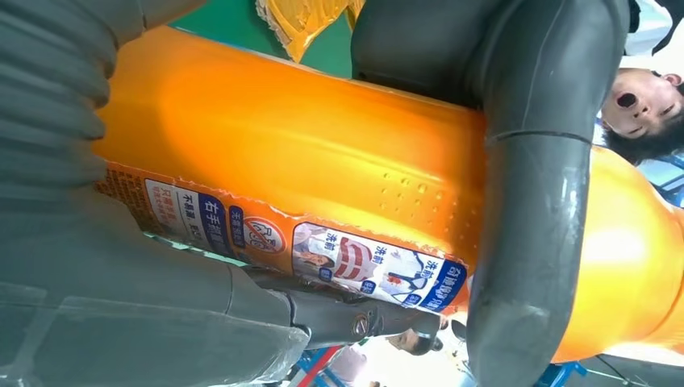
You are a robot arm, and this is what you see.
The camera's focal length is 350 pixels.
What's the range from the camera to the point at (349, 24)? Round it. roughly 50cm
